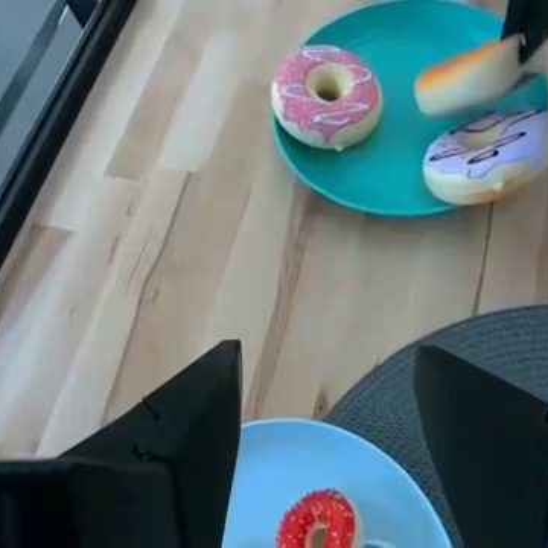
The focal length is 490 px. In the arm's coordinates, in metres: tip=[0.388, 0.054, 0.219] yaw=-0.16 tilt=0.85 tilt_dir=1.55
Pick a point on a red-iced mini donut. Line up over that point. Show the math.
Red-iced mini donut: at (317, 522)
Spot straight below the gripper: (362, 471)
Error right in the image ≈ -0.025 m
Error up in the image ≈ -0.026 m
Image right, in the arm's axes = (cos(yaw), sin(yaw)) = (cos(-0.16), sin(-0.16)) = (0.987, -0.159)
Image up, in the arm's axes = (-sin(yaw), cos(yaw)) = (0.159, 0.987)
Move = error right × image right + error up × image up = -0.025 × (0.987, -0.159) + (-0.026) × (0.159, 0.987) = (-0.029, -0.022) m
New position = tip + move = (0.388, 0.054) + (-0.029, -0.022) = (0.359, 0.032) m
Length of the move = √((-0.029)² + (-0.022)²) = 0.036 m
Lined up already (within 0.02 m)? 0.036 ≥ 0.02, so no
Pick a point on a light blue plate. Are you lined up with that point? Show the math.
Light blue plate: at (254, 487)
Spot straight below the gripper: (362, 471)
Error right in the image ≈ -0.064 m
Error up in the image ≈ -0.007 m
Image right, in the arm's axes = (cos(yaw), sin(yaw)) = (cos(-0.16), sin(-0.16)) = (0.987, -0.159)
Image up, in the arm's axes = (-sin(yaw), cos(yaw)) = (0.159, 0.987)
Move = error right × image right + error up × image up = -0.064 × (0.987, -0.159) + (-0.007) × (0.159, 0.987) = (-0.064, 0.003) m
New position = tip + move = (0.388, 0.054) + (-0.064, 0.003) = (0.324, 0.057) m
Length of the move = √((-0.064)² + 0.003²) = 0.064 m
Lined up (within 0.02 m)? 0.064 ≥ 0.02, so no
